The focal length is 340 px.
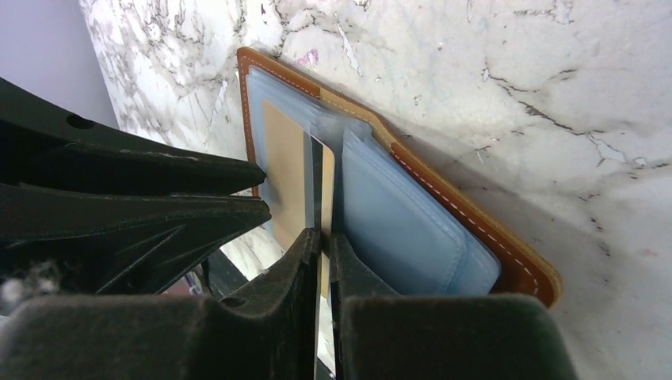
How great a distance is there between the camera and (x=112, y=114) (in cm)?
60.1

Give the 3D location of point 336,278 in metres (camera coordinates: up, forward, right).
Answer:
(-0.023, 0.093, 0.000)

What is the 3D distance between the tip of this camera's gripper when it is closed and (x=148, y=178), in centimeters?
8.8

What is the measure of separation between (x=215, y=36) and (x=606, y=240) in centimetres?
20.1

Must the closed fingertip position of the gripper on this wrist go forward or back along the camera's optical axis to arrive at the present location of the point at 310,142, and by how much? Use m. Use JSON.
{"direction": "back", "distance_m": 0.019}

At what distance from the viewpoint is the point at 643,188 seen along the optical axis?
69 mm

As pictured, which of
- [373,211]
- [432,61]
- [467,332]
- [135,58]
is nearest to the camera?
[467,332]

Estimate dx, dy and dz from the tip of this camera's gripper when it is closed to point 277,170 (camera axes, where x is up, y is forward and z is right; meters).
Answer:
(0.029, 0.016, -0.024)

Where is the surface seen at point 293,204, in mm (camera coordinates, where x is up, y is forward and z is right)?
(-6, 163, -21)

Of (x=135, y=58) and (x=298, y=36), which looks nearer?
(x=298, y=36)

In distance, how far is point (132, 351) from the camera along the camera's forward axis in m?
0.030

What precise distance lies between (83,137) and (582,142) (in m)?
0.171

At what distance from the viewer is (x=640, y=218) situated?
71 mm

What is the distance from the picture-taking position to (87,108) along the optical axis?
57.5 cm

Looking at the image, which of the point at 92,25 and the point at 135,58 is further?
the point at 92,25

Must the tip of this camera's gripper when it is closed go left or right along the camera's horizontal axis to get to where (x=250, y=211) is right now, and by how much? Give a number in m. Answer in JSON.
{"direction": "left", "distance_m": 0.034}

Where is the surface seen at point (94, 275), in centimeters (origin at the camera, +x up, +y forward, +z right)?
(-3.5, 14.1, -10.1)

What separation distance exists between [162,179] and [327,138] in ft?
0.299

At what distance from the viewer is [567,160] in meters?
0.078

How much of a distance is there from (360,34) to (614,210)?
86 mm

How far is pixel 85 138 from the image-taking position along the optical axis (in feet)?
0.459

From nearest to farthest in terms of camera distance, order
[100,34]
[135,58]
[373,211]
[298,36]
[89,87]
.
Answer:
1. [373,211]
2. [298,36]
3. [135,58]
4. [100,34]
5. [89,87]

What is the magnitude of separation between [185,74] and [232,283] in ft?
0.665

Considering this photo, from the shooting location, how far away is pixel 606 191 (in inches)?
2.92

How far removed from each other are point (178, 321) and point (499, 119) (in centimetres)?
8.4

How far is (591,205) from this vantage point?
0.254 ft

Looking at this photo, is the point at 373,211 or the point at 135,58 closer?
the point at 373,211
